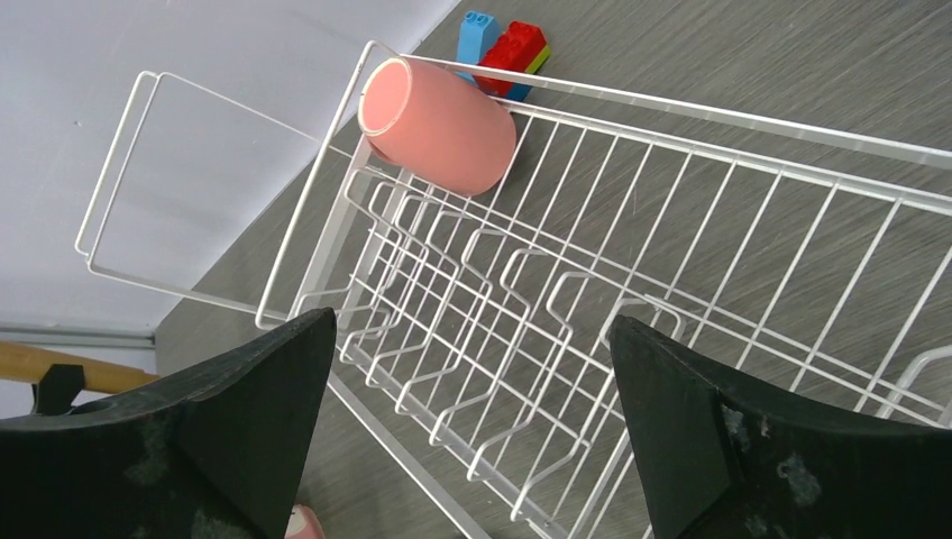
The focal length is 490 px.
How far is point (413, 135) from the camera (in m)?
0.327
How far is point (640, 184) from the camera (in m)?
0.362
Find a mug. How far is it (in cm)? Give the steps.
Pixel: (438, 129)
Edges: (364, 89), (510, 161)
Apparent size = sqrt((510 - 364)**2 + (161 - 89)**2) = 163 px
True size ~ 12.0 cm
Depth = focal length * true size / apparent size = 490 * 12.0 / 163 = 36.1 cm
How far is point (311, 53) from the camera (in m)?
0.554
